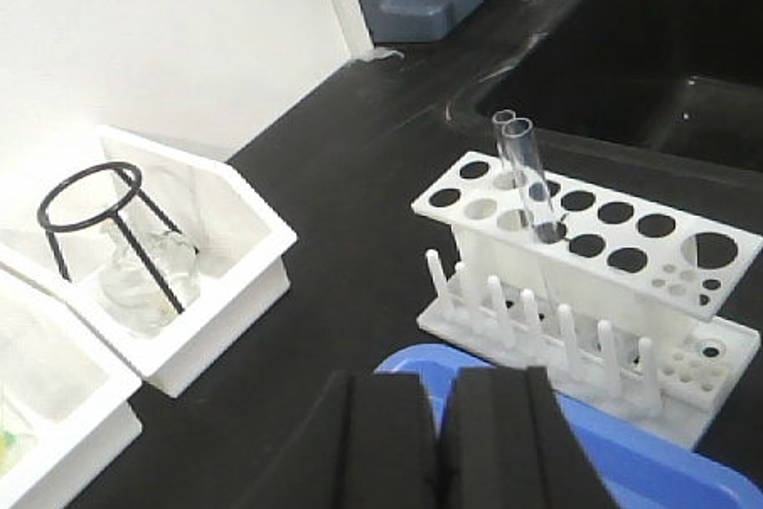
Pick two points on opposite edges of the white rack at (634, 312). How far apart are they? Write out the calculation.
Physical size ≈ 20.2 cm
Edge pixels: (459, 256), (755, 351)
Size in the image = √((755 − 459)² + (351 − 256)²) = 311 px
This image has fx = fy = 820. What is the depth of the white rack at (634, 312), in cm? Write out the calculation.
Depth = focal length × physical size / size in the image = 820 × 20.2 / 311 = 53.3 cm
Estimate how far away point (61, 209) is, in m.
0.66
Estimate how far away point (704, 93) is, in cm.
119.9
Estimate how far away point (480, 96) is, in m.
0.86
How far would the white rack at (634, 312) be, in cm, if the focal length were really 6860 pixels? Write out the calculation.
Depth = focal length × physical size / size in the image = 6860 × 20.2 / 311 = 445.6 cm
